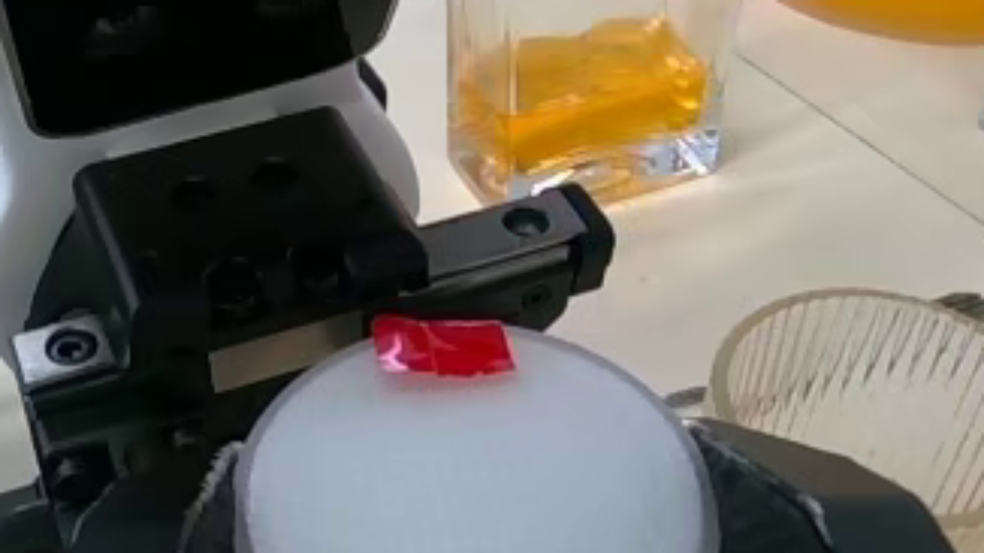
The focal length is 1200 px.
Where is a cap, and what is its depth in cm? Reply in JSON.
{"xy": [472, 542], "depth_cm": 8.7}
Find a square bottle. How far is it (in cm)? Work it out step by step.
Pixel: (602, 13)
Edge pixels: (448, 4), (738, 4)
Apparent size = 738 - 448 = 290 px
True size ≈ 10.2 cm
Depth = focal length * true size / apparent size = 1200 * 10.2 / 290 = 42.2 cm
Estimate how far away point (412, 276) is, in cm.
13.3
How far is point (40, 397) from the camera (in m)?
0.130
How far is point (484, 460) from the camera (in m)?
0.092
